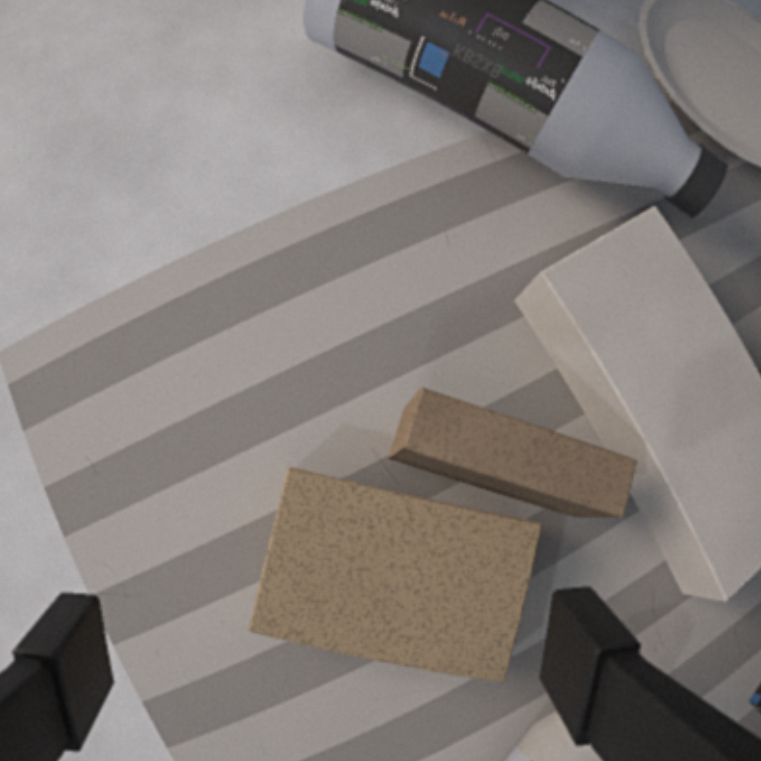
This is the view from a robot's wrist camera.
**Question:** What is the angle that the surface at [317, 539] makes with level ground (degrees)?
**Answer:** Approx. 0°

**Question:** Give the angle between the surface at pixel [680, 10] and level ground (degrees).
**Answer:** Approx. 24°

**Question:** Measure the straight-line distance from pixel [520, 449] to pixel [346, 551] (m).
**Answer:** Approx. 0.06 m

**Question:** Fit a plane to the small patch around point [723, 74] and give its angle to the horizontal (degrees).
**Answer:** Approx. 0°

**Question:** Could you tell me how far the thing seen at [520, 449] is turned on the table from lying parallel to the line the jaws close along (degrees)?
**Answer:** Approx. 19°

